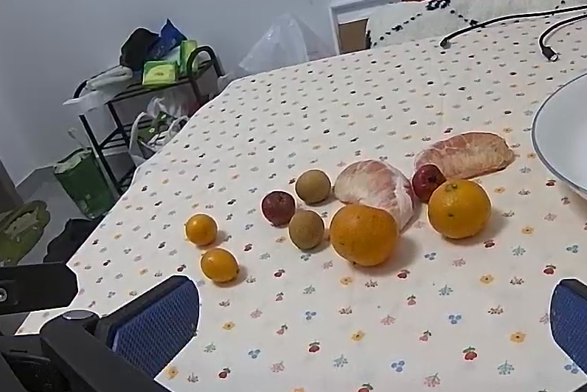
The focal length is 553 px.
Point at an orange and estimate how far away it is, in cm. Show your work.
Pixel: (459, 208)
Endpoints: (428, 218), (489, 199)
Size in the image = √((489 − 428)² + (218 − 199)²) = 64 px
Physical size ≈ 4.1 cm
Distance = focal length × physical size ÷ size in the image = 553 × 4.1 ÷ 64 = 35.4 cm
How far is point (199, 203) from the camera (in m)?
0.485
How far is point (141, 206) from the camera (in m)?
0.511
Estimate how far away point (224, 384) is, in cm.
29.0
